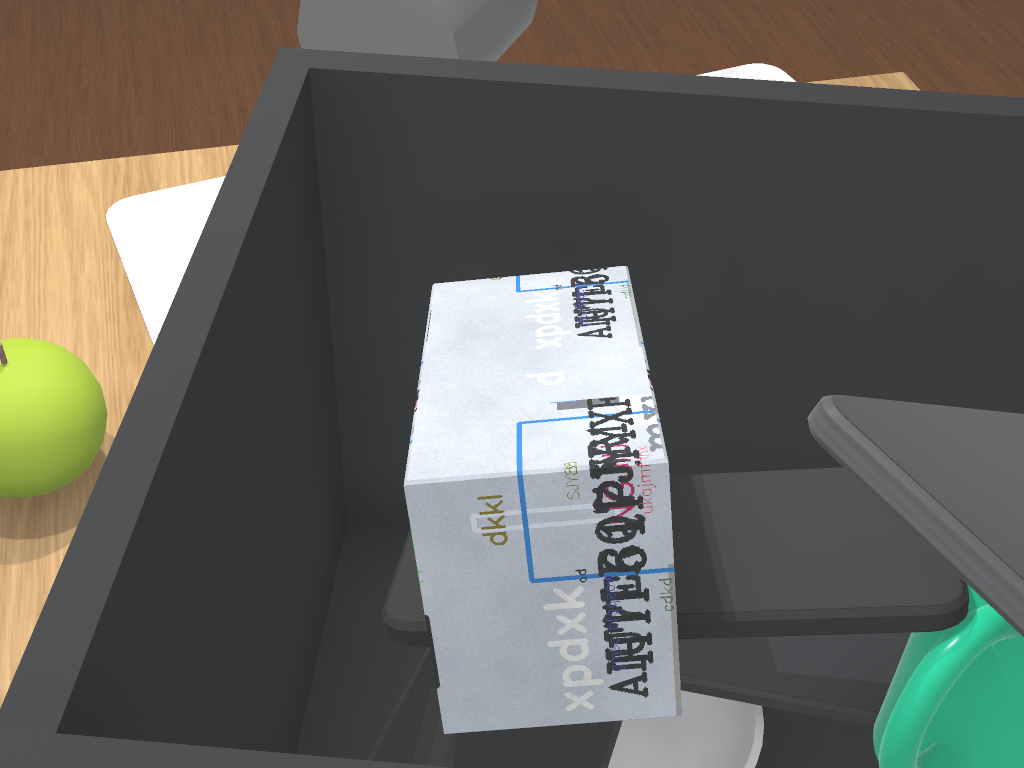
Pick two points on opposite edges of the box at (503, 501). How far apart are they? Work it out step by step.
True span ≈ 6.2 cm
Edges: (408, 509), (669, 489)
Apparent span = √((669 - 408)² + (509 - 489)²) = 262 px
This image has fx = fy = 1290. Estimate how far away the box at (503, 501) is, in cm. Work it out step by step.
Depth = focal length · true span / apparent span = 1290 · 6.2 / 262 = 30.5 cm
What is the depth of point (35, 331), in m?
0.64
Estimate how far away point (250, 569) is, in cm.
37.6
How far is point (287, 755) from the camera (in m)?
0.23
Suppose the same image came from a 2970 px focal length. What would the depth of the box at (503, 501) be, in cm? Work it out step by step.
Depth = focal length · true span / apparent span = 2970 · 6.2 / 262 = 70.3 cm
